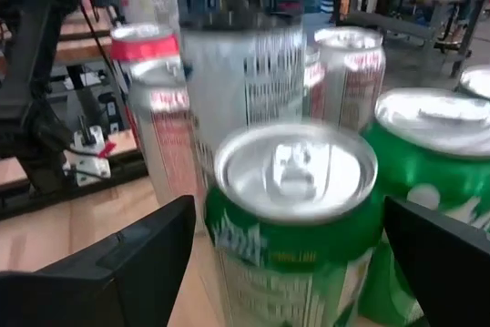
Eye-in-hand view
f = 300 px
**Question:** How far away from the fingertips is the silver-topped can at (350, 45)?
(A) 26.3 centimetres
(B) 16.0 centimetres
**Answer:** B

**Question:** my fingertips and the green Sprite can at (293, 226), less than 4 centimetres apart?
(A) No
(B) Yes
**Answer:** B

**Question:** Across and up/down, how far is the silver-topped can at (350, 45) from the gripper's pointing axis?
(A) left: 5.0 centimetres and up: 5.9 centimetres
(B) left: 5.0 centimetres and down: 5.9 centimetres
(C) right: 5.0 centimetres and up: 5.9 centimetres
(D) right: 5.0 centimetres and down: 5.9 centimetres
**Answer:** C

